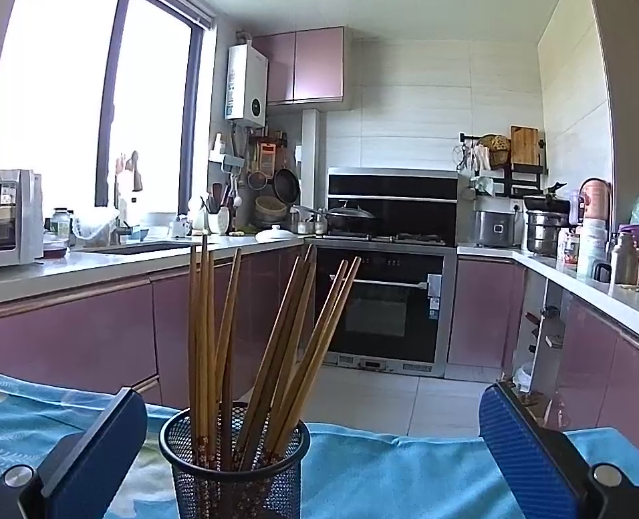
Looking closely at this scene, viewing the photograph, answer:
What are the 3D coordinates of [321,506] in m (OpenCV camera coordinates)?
(0.003, 0.196, 0.284)

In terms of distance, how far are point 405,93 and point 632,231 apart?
2.115 meters

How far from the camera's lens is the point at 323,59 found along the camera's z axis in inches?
105.01

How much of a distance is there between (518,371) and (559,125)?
60.00 inches

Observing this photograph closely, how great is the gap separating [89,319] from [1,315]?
28.1cm

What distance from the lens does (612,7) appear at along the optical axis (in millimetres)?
1250

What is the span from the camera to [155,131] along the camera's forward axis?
217.9cm

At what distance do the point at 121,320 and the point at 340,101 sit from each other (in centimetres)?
218.1

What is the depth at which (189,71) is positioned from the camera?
2380 millimetres

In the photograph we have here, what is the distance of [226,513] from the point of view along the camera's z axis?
19.1 cm

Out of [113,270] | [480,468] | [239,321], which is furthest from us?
[239,321]

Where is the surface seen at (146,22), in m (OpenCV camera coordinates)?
(-0.973, -1.370, 1.914)

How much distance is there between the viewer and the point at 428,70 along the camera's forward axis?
272.3 cm

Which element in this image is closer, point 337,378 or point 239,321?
point 239,321

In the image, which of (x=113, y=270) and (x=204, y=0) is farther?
(x=204, y=0)

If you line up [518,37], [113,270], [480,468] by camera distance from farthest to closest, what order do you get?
[518,37]
[113,270]
[480,468]

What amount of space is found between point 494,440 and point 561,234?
1975mm

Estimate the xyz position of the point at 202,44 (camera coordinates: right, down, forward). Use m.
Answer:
(-0.764, -1.433, 2.374)

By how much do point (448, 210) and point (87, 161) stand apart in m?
2.187

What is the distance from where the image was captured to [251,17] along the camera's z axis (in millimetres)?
2482

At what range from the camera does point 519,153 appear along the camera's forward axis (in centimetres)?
255.1

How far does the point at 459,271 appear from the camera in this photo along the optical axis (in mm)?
2245
